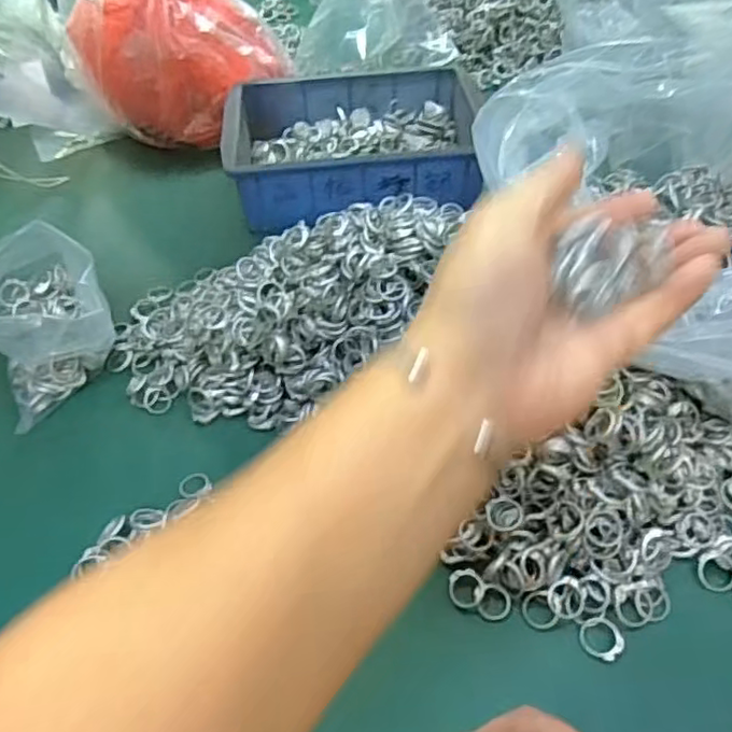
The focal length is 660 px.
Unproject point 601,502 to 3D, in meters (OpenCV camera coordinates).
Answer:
(0.131, 0.076, 0.370)

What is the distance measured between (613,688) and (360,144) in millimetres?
530

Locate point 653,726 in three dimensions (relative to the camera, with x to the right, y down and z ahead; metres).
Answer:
(0.144, 0.180, 0.332)

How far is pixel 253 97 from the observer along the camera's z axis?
27.58 inches

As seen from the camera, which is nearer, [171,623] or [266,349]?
[171,623]

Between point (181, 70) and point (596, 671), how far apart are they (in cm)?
62.8

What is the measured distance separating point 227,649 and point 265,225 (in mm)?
487

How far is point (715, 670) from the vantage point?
34.5 centimetres

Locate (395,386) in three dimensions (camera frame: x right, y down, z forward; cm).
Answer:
(0.9, 0.7, 21.0)

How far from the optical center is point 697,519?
383 millimetres

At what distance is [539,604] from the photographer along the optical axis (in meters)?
0.36

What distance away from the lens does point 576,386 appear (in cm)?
22.8

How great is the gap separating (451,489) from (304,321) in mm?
260

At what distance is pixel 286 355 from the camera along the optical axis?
0.45m

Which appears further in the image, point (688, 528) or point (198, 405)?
point (198, 405)

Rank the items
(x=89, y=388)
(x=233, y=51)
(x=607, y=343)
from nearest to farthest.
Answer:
(x=607, y=343) < (x=89, y=388) < (x=233, y=51)

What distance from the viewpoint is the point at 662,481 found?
37.9 cm

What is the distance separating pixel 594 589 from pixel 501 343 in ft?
0.71

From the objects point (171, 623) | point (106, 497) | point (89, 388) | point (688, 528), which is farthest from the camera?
point (89, 388)

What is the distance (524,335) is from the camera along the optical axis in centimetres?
22.2

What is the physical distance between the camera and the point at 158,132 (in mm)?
691

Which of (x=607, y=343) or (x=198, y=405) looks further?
(x=198, y=405)

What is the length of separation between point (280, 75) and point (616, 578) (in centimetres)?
59.0
